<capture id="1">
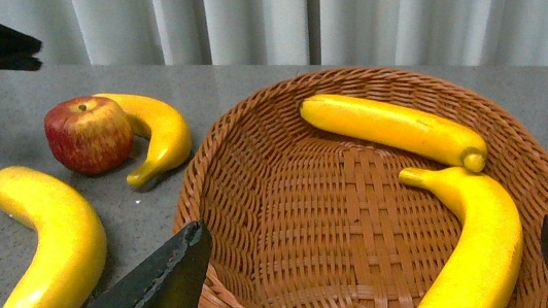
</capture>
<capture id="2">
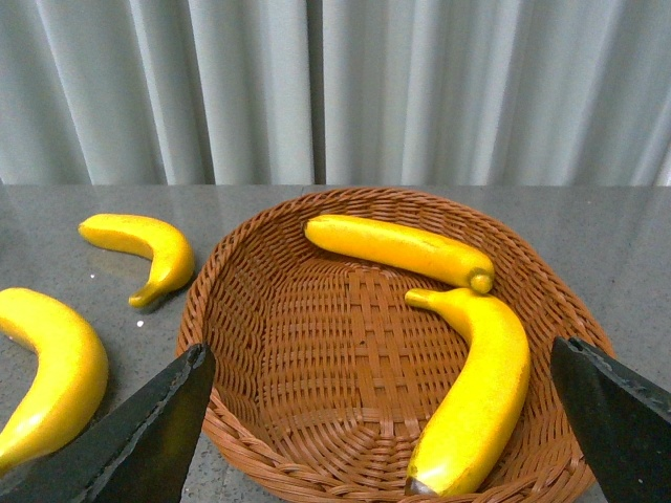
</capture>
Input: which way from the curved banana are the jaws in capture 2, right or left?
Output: right
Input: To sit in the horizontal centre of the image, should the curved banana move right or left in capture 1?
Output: right
